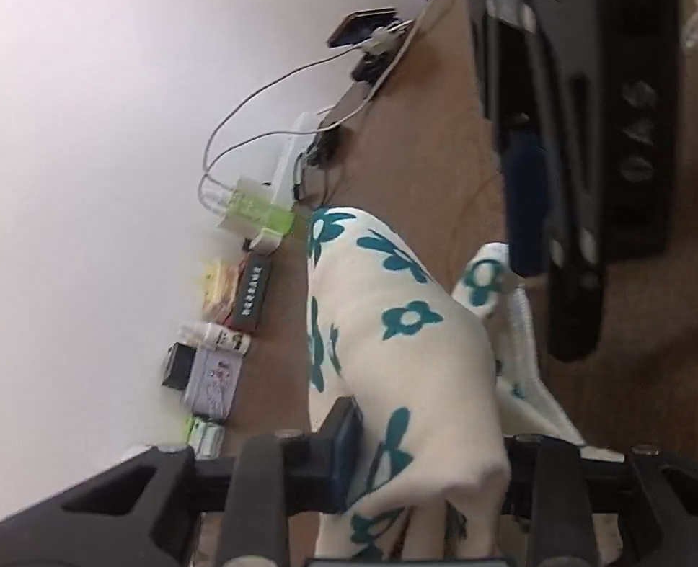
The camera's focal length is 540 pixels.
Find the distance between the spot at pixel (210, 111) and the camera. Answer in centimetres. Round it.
~85 centimetres

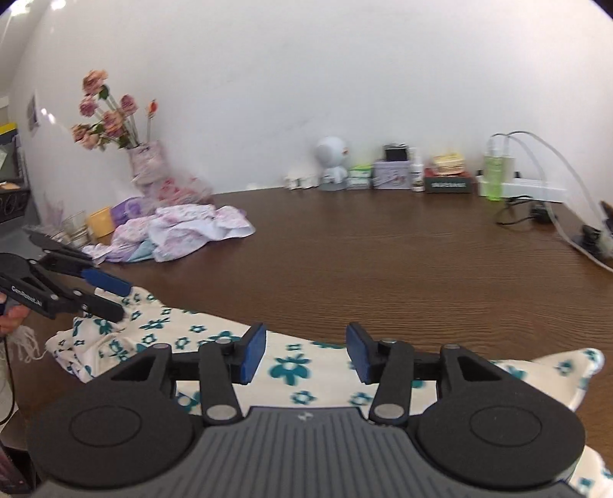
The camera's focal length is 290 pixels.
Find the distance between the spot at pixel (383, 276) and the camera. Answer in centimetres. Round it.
~31 centimetres

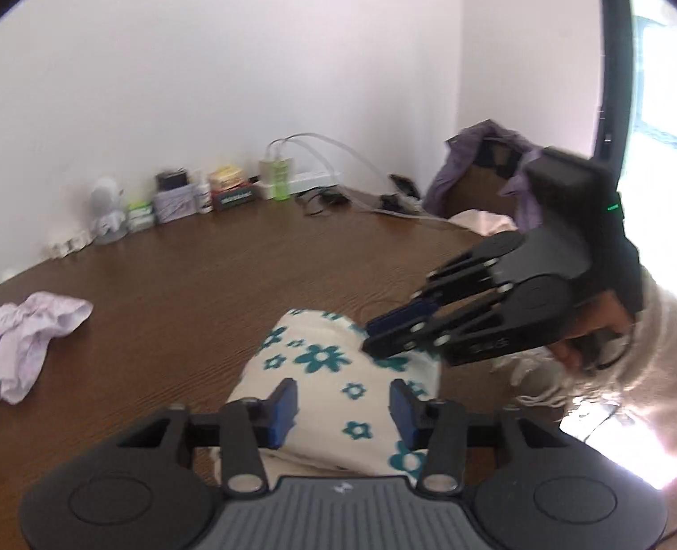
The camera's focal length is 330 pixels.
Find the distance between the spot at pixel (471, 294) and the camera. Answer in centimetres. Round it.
~23 centimetres

